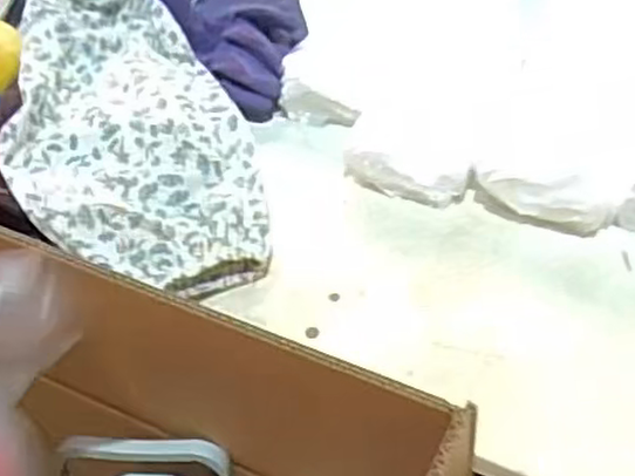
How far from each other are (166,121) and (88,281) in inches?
6.62

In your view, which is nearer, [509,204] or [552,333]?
[552,333]

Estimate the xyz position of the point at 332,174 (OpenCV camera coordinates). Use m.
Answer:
(0.012, -0.050, 0.640)

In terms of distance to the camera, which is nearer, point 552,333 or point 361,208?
point 552,333

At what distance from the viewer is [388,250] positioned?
0.579 metres

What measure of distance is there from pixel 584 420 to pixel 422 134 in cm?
25.3

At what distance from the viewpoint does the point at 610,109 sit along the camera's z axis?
0.631 m

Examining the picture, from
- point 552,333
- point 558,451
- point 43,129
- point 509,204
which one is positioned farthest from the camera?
point 43,129

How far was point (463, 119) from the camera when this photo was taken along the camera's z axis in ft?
2.099

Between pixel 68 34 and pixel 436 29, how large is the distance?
0.315 m

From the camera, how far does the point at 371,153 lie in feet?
1.971

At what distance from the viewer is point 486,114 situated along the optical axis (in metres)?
0.642

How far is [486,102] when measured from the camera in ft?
2.126

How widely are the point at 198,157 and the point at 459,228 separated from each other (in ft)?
0.650

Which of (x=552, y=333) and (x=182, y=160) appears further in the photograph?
(x=182, y=160)

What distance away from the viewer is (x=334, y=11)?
76.1 cm

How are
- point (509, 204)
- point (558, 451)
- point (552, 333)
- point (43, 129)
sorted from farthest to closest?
point (43, 129)
point (509, 204)
point (552, 333)
point (558, 451)

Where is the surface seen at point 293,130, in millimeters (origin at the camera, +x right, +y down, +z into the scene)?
(-20, -90, 684)

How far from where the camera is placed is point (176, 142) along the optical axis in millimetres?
606

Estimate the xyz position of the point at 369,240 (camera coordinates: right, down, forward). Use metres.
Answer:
(0.038, 0.002, 0.587)

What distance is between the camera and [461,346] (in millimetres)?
520

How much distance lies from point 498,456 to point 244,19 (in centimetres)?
43.9

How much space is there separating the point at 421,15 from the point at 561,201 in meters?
0.253
